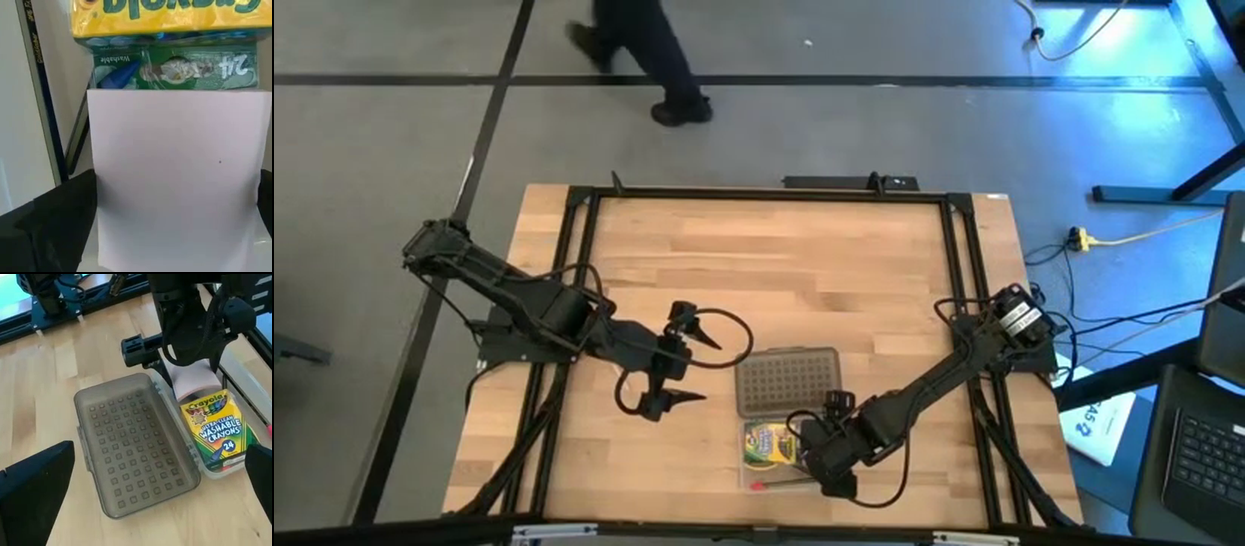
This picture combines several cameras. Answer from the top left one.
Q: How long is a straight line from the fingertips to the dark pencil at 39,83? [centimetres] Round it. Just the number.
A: 8
